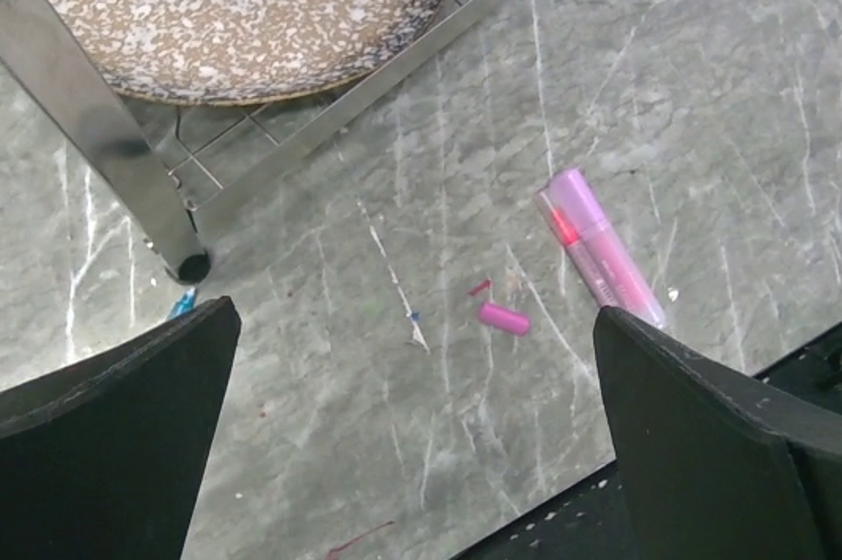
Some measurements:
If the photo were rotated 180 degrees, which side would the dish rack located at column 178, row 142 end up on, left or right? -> right
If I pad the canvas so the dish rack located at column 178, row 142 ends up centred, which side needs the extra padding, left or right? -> left
